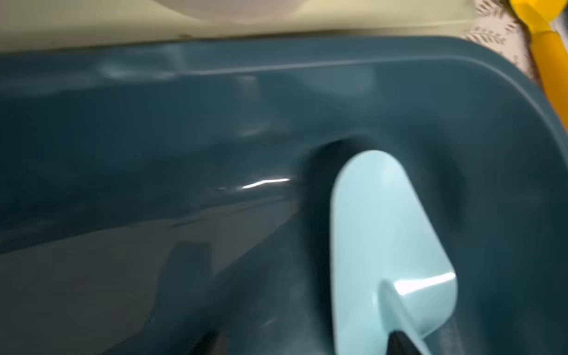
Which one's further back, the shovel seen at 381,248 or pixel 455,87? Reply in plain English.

Comparing pixel 455,87 and the shovel seen at 381,248, the more distant object is the shovel seen at 381,248.

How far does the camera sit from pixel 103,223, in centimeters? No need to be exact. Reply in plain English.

Along the camera's viewing axis, pixel 103,223 is 12 cm out.

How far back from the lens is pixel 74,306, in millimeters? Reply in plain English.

Along the camera's viewing axis, pixel 74,306 is 119 mm out.

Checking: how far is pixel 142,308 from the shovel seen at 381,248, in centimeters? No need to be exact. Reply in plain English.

The Euclidean distance from pixel 142,308 to the shovel seen at 381,248 measures 10 cm.

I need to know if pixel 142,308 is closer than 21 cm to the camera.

Yes

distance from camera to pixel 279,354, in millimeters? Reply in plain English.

The distance between the lens and pixel 279,354 is 133 mm.

